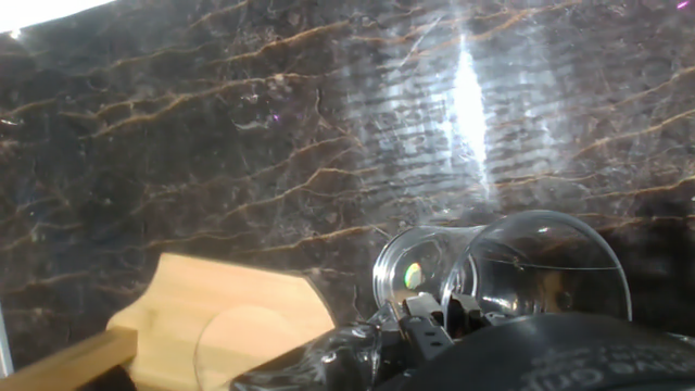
Prompt: Which one is farther, camera-wise: the spot at pixel (x=12, y=67) or the spot at pixel (x=679, y=41)?
Response: The spot at pixel (x=12, y=67)

Prompt: Quick sanity check: the spot at pixel (x=110, y=82) more than 70 cm out from the camera? Return a boolean.
Response: False

Prompt: closest to cam between the spot at pixel (x=29, y=231) and the spot at pixel (x=406, y=61)?
Response: The spot at pixel (x=406, y=61)

Prompt: Report the depth value at the spot at pixel (x=72, y=257).
Response: 42.0 cm

Prompt: Give me the range from the camera to the spot at pixel (x=252, y=280).
Response: 37.6 cm

